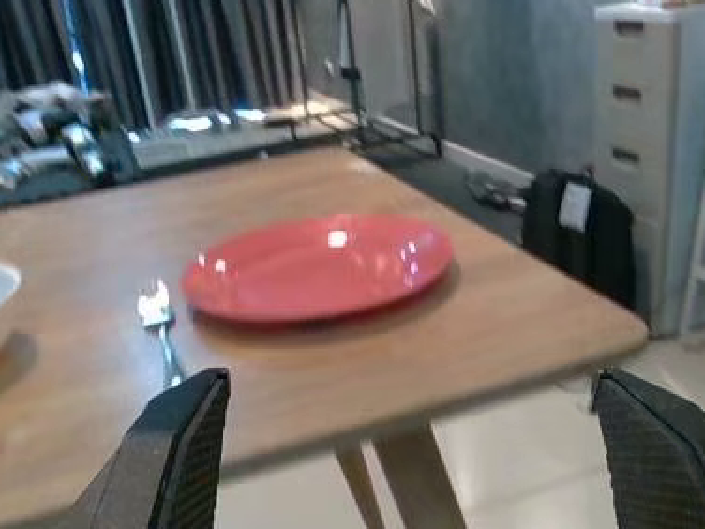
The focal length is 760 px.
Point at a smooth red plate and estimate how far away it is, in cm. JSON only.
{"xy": [263, 261], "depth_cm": 58.2}
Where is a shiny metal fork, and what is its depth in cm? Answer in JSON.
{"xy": [154, 312], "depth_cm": 52.6}
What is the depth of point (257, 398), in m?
0.403
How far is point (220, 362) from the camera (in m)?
0.451
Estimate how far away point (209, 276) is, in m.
0.564
